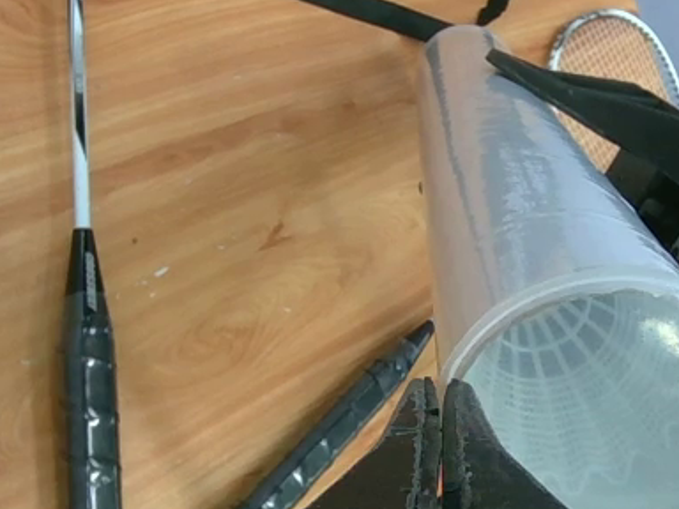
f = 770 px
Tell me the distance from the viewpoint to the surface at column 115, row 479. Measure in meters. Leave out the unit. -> 0.369
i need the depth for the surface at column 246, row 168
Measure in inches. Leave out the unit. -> 18.3
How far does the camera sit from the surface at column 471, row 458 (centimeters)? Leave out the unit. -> 9.8
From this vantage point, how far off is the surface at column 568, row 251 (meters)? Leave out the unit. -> 0.156
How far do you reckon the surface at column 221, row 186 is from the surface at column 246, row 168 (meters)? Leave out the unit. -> 0.020
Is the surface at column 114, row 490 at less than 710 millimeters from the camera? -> yes
